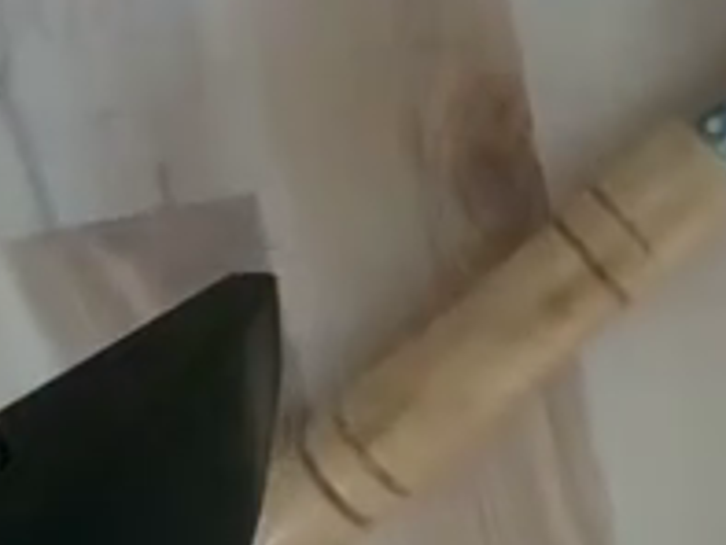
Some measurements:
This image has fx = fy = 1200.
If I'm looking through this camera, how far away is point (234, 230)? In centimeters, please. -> roughly 19.8 cm
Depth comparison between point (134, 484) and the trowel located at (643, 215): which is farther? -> the trowel located at (643, 215)
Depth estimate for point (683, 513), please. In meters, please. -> roughly 0.210 m
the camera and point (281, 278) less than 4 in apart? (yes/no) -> no
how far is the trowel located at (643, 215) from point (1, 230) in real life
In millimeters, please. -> roughly 104 mm
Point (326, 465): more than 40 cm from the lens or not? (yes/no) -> no
